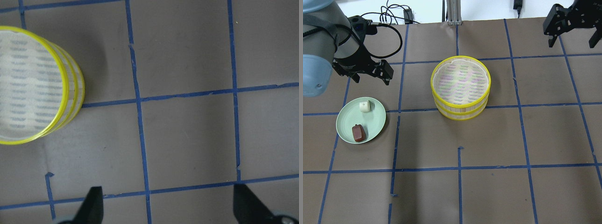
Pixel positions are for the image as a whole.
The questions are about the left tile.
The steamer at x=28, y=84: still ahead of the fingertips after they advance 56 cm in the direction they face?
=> No.
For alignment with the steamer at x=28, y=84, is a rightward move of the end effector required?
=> No.
